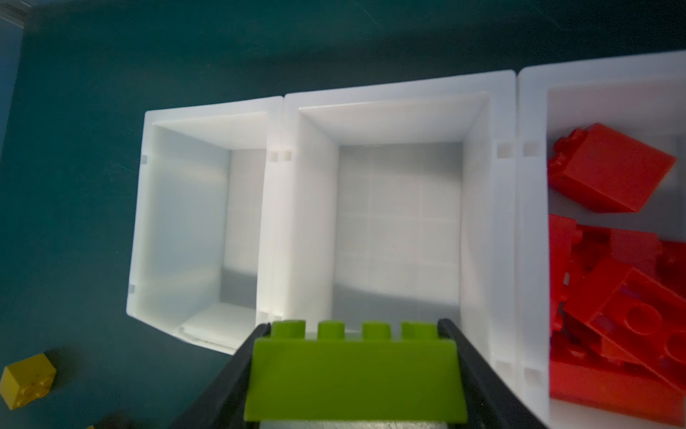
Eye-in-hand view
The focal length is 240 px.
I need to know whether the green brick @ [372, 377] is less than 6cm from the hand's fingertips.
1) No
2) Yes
2
